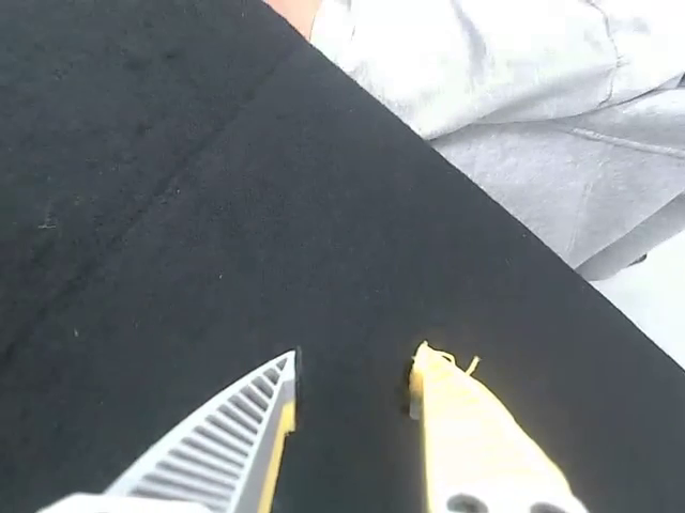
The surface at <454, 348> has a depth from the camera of 28 cm.
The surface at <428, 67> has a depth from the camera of 34 cm.
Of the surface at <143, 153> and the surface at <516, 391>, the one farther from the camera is the surface at <516, 391>.
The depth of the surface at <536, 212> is 38 cm.
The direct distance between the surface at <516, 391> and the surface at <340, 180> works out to 17 cm.
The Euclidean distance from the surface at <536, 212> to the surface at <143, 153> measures 29 cm.
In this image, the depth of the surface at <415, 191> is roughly 30 cm.
